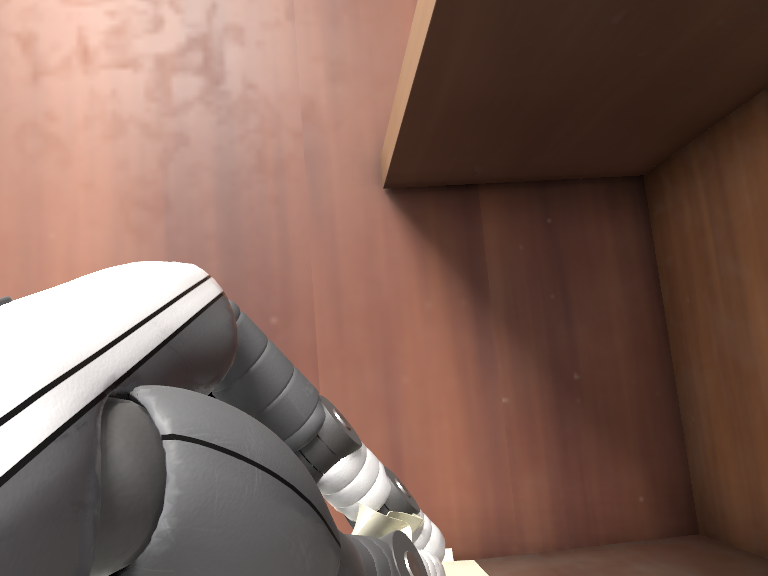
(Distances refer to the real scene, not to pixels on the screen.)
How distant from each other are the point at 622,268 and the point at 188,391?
0.462m

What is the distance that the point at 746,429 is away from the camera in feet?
1.348

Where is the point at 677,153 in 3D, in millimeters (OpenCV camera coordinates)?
(211, -97, 467)

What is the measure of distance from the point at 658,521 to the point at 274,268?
1.098 ft

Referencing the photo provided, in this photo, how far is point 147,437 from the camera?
3.23 inches

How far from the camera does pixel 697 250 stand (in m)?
0.450

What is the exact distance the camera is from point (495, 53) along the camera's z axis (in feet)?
1.008

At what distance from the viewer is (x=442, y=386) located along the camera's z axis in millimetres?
473

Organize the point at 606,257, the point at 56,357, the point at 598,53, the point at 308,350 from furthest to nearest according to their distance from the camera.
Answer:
1. the point at 606,257
2. the point at 308,350
3. the point at 598,53
4. the point at 56,357

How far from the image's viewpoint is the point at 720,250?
16.73 inches

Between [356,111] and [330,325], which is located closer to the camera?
[330,325]

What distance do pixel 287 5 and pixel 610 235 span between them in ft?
1.024

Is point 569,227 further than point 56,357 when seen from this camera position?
Yes

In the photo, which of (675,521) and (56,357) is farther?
(675,521)

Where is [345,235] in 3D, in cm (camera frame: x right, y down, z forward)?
(-2.9, -3.9, 48.5)

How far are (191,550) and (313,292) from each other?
1.300ft

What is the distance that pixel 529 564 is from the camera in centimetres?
43.0

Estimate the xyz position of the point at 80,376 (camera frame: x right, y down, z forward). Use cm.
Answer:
(-3.7, 1.1, 7.9)

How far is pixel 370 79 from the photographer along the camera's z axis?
1.669 ft

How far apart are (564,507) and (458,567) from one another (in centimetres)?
9.1

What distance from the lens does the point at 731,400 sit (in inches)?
16.69

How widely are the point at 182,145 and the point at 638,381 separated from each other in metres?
0.385

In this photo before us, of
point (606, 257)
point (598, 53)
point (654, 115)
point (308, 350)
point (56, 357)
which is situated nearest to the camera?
point (56, 357)
